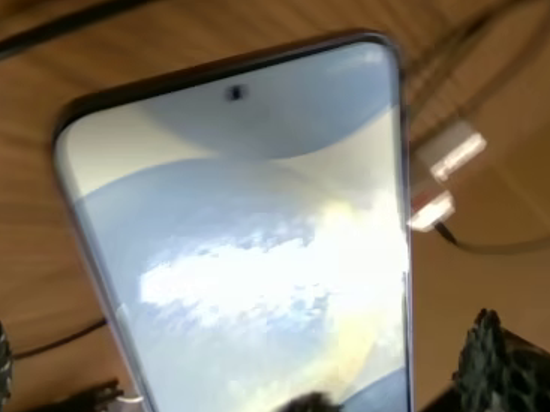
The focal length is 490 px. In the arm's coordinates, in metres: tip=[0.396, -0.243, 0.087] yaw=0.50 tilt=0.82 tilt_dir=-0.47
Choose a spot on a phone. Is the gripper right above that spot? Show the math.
Phone: at (231, 161)
Spot straight below the gripper: (191, 259)
Offset right in the image: about 0.015 m
Offset up in the image: about 0.013 m
Image right, in the arm's axes = (cos(yaw), sin(yaw)) = (cos(0.50), sin(0.50)) = (0.878, 0.479)
Image up, in the arm's axes = (-sin(yaw), cos(yaw)) = (-0.479, 0.878)
Move = offset right * image right + offset up * image up = 0.015 * (0.878, 0.479) + 0.013 * (-0.479, 0.878) = (0.007, 0.019) m
Goal = tip + move = (0.396, -0.243) + (0.007, 0.019) = (0.403, -0.224) m
Length of the move = sqrt(0.007^2 + 0.019^2) = 0.02025 m
Lined up (within 0.02 m)? 0.02025 >= 0.02, so no
